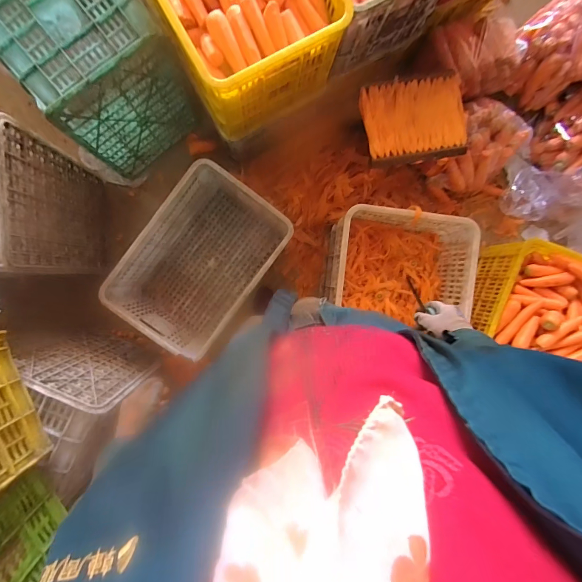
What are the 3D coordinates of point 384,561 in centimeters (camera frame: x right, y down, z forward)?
(2.7, 7.9, 9.7)

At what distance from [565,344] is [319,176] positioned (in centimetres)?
95.3

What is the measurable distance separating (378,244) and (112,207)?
97.8 centimetres

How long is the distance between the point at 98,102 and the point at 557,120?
1713 millimetres

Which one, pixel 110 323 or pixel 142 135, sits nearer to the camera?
pixel 142 135

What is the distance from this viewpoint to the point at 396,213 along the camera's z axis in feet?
3.40

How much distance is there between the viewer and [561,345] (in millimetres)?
1015

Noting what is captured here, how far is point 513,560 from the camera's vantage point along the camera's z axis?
0.419 feet

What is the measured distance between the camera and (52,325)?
3.690 feet

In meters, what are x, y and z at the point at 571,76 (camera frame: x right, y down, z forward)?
(1.113, -0.850, 1.316)

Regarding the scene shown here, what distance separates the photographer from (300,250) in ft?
4.22

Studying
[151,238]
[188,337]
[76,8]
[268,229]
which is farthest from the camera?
[268,229]

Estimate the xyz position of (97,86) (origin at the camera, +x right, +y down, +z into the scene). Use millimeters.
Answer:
(-457, -484, 784)

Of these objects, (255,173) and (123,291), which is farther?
(255,173)

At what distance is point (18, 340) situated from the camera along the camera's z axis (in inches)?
36.14

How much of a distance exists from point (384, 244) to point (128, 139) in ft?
2.94

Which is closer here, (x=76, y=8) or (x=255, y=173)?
(x=76, y=8)

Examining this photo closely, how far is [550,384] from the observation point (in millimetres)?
202

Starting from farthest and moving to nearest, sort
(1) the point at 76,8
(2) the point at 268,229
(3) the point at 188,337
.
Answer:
1. (2) the point at 268,229
2. (3) the point at 188,337
3. (1) the point at 76,8

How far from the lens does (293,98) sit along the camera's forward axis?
0.98 meters

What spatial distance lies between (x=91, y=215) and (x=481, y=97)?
1.47 meters

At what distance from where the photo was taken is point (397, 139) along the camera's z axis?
1043mm

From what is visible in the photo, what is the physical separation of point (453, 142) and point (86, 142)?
1.09 metres
